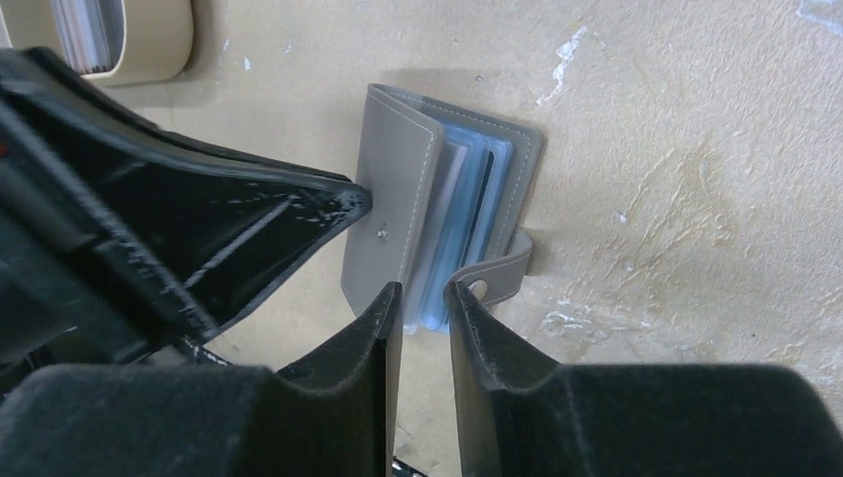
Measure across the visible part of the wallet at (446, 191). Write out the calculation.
Real span ~ 9.7 cm
Edge pixels: (427, 326), (458, 107)
Span in the image = sqrt((458 - 427)**2 + (326 - 107)**2) = 221 px
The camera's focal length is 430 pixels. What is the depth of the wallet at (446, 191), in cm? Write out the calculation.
Distance from the camera = focal length * real span / span in the image = 430 * 9.7 / 221 = 18.9 cm
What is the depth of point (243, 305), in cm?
15.9
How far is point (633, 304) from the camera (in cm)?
16.7
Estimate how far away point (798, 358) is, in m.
0.143
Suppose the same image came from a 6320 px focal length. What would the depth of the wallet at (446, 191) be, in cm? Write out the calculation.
Distance from the camera = focal length * real span / span in the image = 6320 * 9.7 / 221 = 277.4 cm
